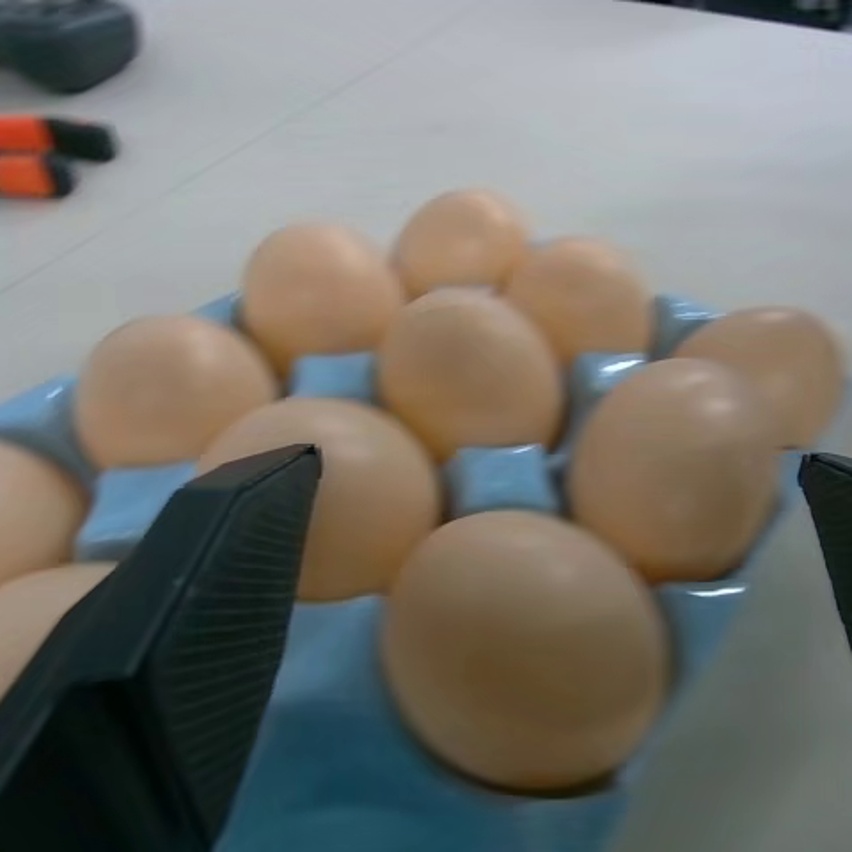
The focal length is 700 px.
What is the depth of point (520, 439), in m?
0.136
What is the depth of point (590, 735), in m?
0.093
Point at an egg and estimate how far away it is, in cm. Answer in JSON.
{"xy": [524, 643], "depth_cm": 8.9}
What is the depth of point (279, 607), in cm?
8.2
